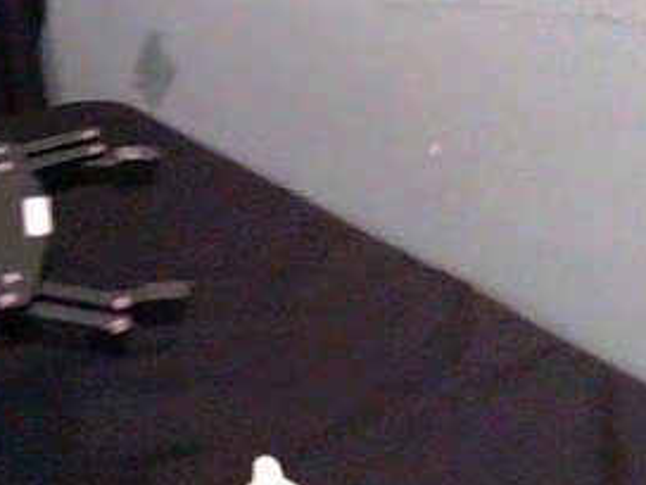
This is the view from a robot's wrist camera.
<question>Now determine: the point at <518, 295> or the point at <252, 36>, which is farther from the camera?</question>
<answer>the point at <252, 36></answer>
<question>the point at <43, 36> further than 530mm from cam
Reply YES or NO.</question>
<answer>YES</answer>
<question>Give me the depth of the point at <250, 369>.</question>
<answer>499mm</answer>
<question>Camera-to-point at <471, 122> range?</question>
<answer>552mm</answer>
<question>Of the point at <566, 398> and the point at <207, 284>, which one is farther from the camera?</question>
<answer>the point at <207, 284></answer>
